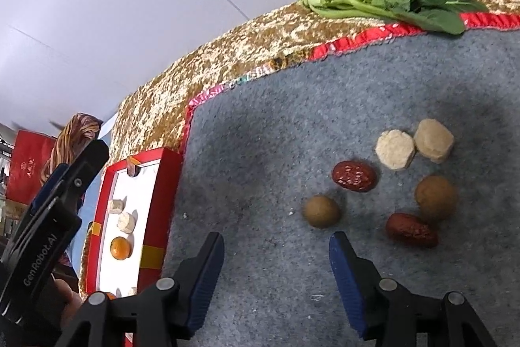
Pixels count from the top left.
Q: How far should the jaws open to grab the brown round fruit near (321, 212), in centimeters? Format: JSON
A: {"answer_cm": 2}
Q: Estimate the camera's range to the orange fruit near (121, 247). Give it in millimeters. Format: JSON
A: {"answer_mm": 273}
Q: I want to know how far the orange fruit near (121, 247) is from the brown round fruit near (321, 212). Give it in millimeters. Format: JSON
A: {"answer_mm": 280}
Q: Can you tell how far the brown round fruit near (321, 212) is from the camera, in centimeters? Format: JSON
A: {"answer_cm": 14}
